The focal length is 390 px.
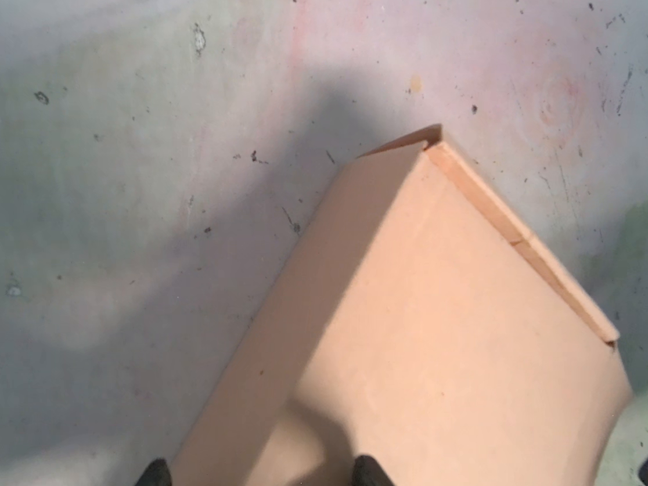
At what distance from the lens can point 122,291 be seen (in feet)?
0.350

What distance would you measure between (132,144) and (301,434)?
0.087 meters

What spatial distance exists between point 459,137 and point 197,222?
117mm

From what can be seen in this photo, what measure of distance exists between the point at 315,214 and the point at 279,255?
0.019 m

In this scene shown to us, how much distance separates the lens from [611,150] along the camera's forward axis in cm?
23.5

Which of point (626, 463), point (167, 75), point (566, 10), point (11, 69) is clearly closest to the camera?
point (11, 69)

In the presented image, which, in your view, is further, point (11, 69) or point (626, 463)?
point (626, 463)

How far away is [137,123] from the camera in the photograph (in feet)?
0.354

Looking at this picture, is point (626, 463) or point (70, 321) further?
point (626, 463)

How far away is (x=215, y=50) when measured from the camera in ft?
0.394

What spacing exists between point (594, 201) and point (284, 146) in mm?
178

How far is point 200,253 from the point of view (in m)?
0.119

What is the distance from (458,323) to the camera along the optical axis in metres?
0.116

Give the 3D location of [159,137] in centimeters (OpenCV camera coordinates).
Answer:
(-5.0, -2.9, 11.1)

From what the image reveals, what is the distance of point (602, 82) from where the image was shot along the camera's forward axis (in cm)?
22.9

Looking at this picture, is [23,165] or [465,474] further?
[465,474]

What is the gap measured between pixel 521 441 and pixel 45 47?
174mm

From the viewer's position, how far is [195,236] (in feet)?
0.387

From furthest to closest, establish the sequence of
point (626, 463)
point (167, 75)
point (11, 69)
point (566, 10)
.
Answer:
point (626, 463)
point (566, 10)
point (167, 75)
point (11, 69)

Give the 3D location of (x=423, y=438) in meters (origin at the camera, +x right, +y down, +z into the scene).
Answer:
(0.025, 0.049, 0.109)

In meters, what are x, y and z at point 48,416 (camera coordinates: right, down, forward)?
(-0.076, 0.045, 0.097)

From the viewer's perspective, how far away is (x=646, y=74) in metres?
0.250

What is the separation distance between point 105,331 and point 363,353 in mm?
73
